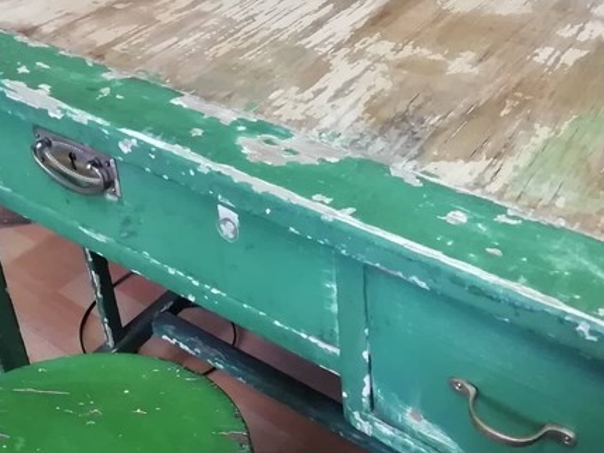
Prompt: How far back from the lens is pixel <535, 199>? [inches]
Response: approximately 39.3 inches

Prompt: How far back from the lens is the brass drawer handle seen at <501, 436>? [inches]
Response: approximately 40.1 inches

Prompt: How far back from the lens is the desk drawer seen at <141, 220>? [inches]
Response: approximately 47.0 inches

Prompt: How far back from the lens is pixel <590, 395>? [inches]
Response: approximately 38.6 inches

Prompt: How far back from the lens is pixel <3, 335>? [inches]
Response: approximately 61.0 inches

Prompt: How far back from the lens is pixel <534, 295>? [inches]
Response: approximately 36.6 inches

